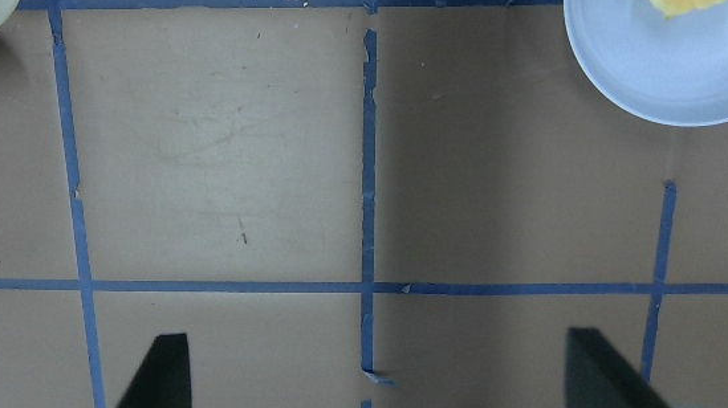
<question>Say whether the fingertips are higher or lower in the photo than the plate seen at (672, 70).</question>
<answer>The fingertips are lower in the photo.</answer>
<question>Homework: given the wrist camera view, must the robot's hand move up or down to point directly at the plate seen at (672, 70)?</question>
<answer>To be aimed dead at the plate seen at (672, 70), I should move in my camera view up.</answer>
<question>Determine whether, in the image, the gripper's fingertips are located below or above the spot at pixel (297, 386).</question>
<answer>The gripper's fingertips appear above the spot at pixel (297, 386) in the image.</answer>
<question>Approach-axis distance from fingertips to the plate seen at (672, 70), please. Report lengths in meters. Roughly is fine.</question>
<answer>Only counting the approach direction, the plate seen at (672, 70) is forward of the fingertip plane by 0.31 m.</answer>
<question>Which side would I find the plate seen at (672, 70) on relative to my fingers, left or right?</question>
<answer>The plate seen at (672, 70) is positioned to the gripper's right.</answer>
